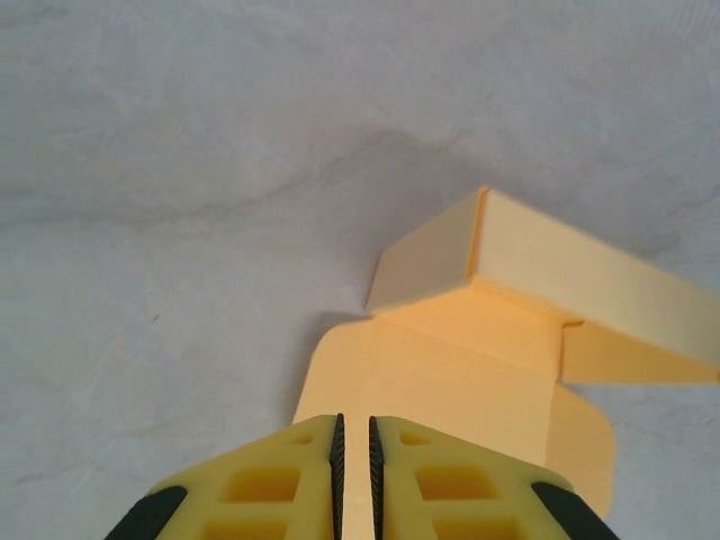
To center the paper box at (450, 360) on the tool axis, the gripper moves 0.060 m right and 0.098 m down.
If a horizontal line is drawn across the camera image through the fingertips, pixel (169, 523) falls below it.
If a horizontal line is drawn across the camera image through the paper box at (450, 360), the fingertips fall below it.
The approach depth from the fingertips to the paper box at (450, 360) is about 0.155 m.
